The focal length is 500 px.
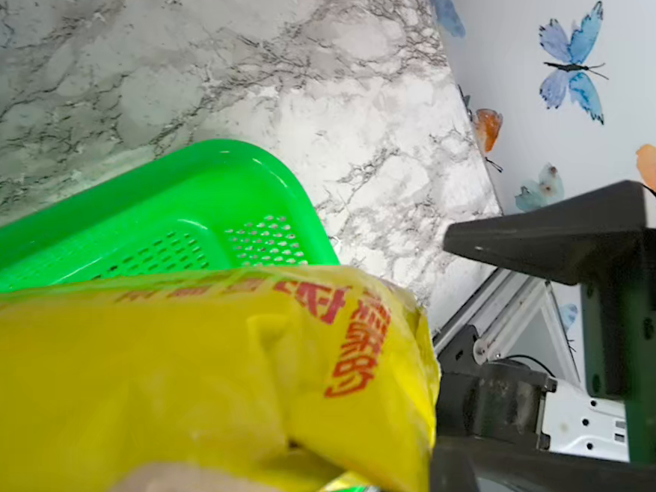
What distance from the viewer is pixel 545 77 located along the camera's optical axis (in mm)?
630

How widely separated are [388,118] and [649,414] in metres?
0.461

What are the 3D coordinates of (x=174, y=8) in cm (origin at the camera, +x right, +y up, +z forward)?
(-12.5, 18.9, 43.8)

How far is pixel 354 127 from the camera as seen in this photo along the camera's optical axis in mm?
548

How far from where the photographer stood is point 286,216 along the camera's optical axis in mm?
382

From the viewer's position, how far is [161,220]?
15.43 inches

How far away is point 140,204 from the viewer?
32.1cm

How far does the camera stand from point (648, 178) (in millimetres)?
588

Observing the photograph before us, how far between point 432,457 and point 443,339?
54.7 centimetres

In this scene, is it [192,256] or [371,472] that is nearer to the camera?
[371,472]

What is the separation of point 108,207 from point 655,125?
0.591m

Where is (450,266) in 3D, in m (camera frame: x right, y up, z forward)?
(0.160, -0.024, 0.632)

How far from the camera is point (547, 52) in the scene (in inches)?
24.15

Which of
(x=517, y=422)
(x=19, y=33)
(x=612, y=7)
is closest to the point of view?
(x=19, y=33)

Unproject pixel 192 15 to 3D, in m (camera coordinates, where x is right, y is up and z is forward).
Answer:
(-0.113, 0.188, 0.446)

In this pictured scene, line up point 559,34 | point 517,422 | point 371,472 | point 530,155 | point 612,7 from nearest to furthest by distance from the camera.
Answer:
point 371,472, point 517,422, point 612,7, point 559,34, point 530,155

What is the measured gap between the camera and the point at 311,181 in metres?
0.510

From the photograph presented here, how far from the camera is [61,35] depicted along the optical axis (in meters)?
0.389

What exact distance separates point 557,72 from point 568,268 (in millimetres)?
511

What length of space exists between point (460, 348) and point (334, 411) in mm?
561

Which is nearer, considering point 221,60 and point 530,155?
point 221,60

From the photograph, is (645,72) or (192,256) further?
(645,72)

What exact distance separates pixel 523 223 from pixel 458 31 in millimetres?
592
